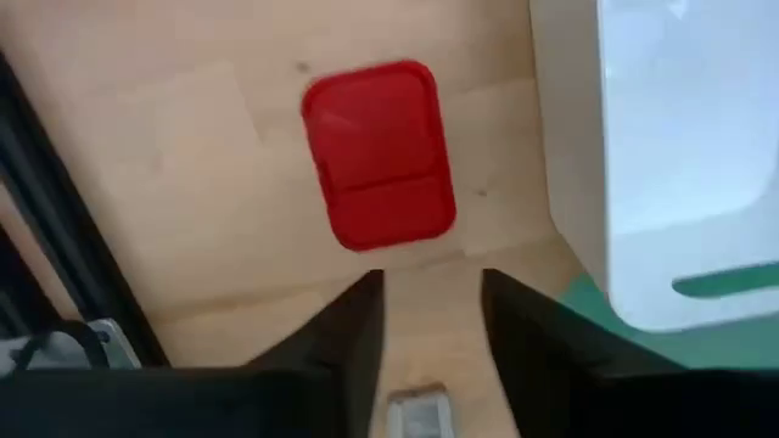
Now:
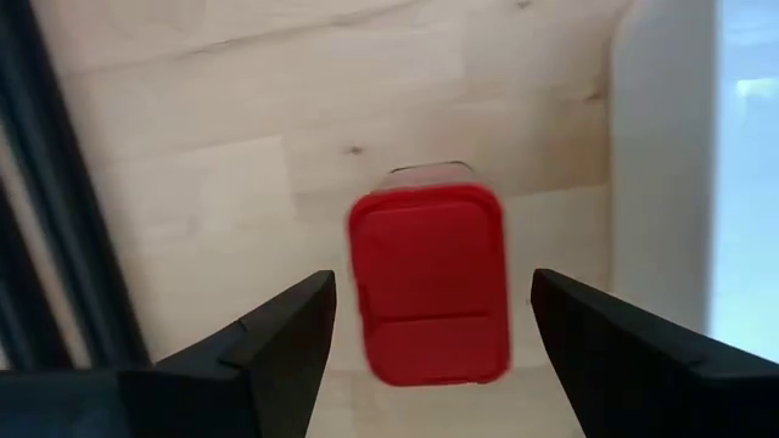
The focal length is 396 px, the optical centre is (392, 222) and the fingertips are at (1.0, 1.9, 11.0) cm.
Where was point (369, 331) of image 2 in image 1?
[332, 204]
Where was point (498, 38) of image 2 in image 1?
out of view
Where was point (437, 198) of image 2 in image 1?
[378, 74]
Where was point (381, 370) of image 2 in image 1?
[347, 237]
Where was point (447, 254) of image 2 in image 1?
[391, 122]
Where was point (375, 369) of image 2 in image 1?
[341, 238]
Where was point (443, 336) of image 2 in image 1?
[396, 198]
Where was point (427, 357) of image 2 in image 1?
[385, 218]
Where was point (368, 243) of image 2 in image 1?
[322, 121]
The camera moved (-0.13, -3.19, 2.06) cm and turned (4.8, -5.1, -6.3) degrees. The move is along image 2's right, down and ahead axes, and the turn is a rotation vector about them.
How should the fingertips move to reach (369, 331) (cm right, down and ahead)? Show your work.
Match in image 1: (332, 204)
Lens distortion: small
With the camera's turn undone = (332, 204) rotated by (-4.8, 5.1, 6.3) degrees = (368, 233)
Disparity in y = 233 - 331 = -98 px
Pixels from centre = 233 - 222 = 11 px
Depth = (focal length · move down - pixels from centre · move ahead) / disparity = (396 · (-3.19) - 11 · 2.06) / (-98) = (-1263.24 - 22.66) / (-98) = -1285.9 / (-98) = 13.1 cm
Right of the camera = (x - centre x) · depth / focal length = (369 - 392) · 13.1 / 396 = -0.8 cm
Down from the camera = (y - centre y) · depth / focal length = (331 - 222) · 13.1 / 396 = 3.6 cm
Offset = (right, down, depth) - fingertips = (-0.8, 3.6, 13.1) - (1.0, 1.9, 11.0) = (-1.8, 1.7, 2.1) cm
Would the fingertips close on that exact spot? no
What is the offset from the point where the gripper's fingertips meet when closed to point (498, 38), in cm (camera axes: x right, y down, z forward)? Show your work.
Match in image 1: out of view, so can't triangulate
Depth by eye ≈ 17.6 cm
Right of the camera = (x - centre x) · depth / focal length = (498 - 392) · 17.6 / 396 = 4.7 cm
Down from the camera = (y - centre y) · depth / focal length = (38 - 222) · 17.6 / 396 = -8.2 cm
Offset = (right, down, depth) - fingertips = (4.7, -8.2, 17.6) - (1.0, 1.9, 11.0) = (3.7, -10.1, 6.6) cm
Would the fingertips close on that exact spot? no
